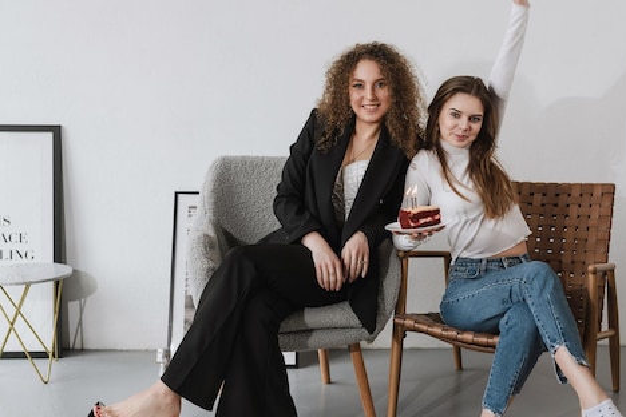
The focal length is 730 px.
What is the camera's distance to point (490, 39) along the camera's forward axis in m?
3.17

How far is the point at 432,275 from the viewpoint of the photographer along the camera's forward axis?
3.32 meters

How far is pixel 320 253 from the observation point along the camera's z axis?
2297mm

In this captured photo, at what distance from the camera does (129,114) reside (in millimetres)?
3207

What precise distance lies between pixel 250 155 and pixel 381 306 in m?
0.98

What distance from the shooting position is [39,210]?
10.6ft

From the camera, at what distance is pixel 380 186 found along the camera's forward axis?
7.92 ft

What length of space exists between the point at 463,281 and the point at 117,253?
165cm

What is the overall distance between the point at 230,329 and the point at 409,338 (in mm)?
1435

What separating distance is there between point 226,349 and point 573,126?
198 cm

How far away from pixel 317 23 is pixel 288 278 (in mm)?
1386

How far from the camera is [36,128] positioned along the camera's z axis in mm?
3195

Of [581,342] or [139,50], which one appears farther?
[139,50]

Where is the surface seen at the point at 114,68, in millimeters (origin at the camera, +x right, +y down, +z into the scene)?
(-850, -599, 3186)

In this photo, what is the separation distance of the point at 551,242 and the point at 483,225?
19.6 inches

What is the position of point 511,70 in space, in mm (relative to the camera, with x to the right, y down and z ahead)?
(693, -483, 2509)

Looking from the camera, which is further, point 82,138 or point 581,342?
point 82,138

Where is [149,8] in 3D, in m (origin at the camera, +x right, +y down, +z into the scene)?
(-0.69, -0.85, 3.15)

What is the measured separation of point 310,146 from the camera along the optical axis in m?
2.56

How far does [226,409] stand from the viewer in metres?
2.11

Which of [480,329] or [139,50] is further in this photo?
[139,50]
